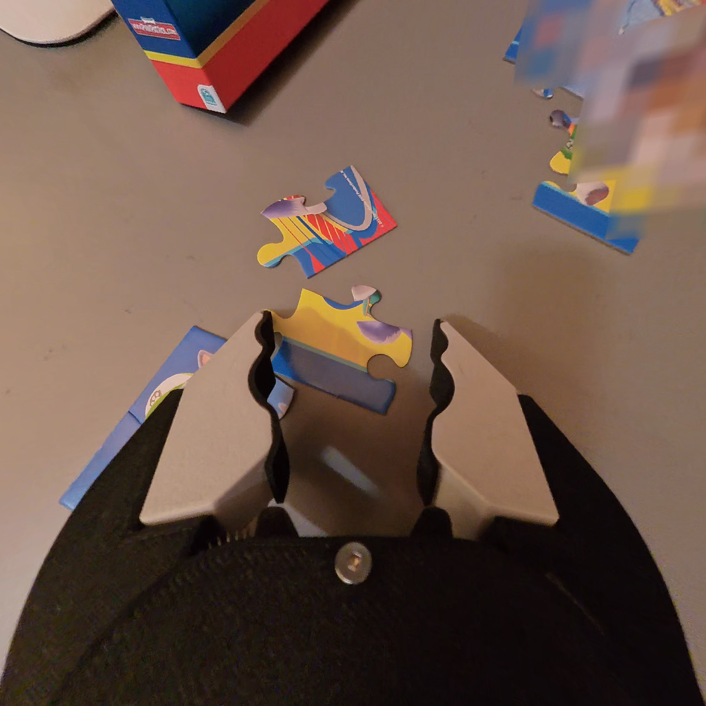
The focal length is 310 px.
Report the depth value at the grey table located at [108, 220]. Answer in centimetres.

about 16 centimetres

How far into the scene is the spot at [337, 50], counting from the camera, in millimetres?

about 190 millimetres

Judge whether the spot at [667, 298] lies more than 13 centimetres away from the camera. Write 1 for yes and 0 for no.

1

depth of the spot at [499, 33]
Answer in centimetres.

about 20 centimetres

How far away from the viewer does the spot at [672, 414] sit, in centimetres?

about 15 centimetres

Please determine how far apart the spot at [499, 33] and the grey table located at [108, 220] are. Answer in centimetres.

about 26 centimetres

